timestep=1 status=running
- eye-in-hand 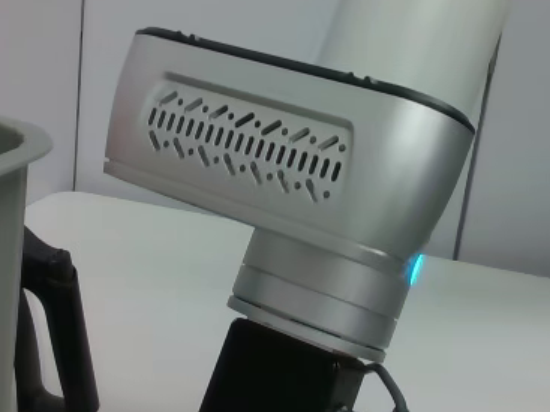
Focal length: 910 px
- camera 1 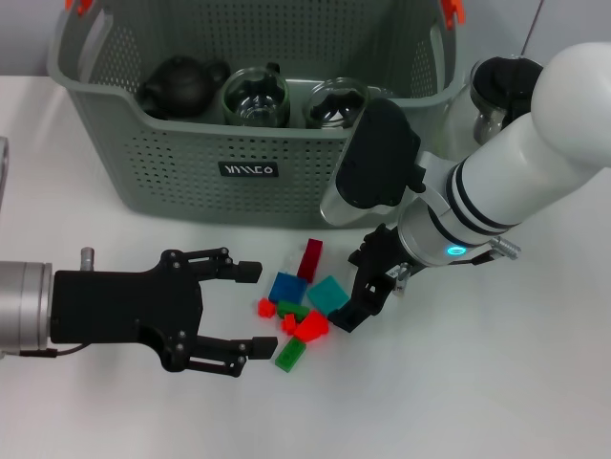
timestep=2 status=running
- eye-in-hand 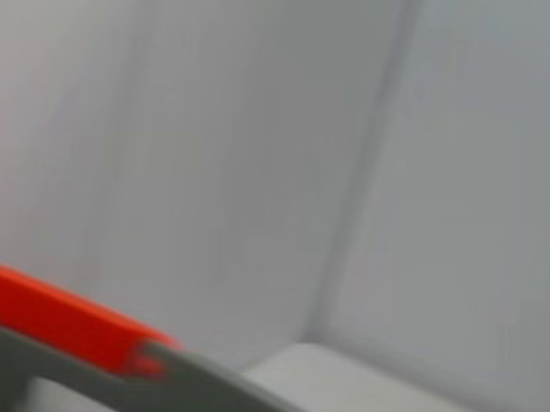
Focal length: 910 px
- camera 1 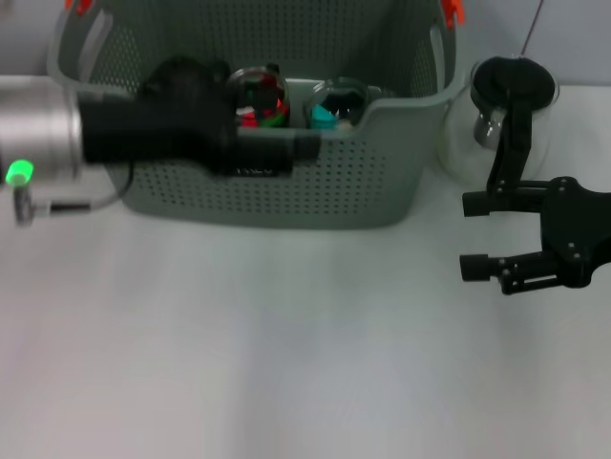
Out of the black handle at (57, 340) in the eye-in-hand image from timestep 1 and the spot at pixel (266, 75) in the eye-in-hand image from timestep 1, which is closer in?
The spot at pixel (266, 75) in the eye-in-hand image from timestep 1 is closer to the camera.
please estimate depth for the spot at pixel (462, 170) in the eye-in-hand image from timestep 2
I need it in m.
Roughly 0.844 m from the viewpoint.
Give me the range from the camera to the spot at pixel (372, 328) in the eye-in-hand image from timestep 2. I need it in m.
0.901 m, roughly.
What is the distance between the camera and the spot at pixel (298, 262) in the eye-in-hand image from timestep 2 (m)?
The spot at pixel (298, 262) in the eye-in-hand image from timestep 2 sits about 0.841 m away.
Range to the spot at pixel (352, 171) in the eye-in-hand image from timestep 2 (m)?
That's 0.876 m.
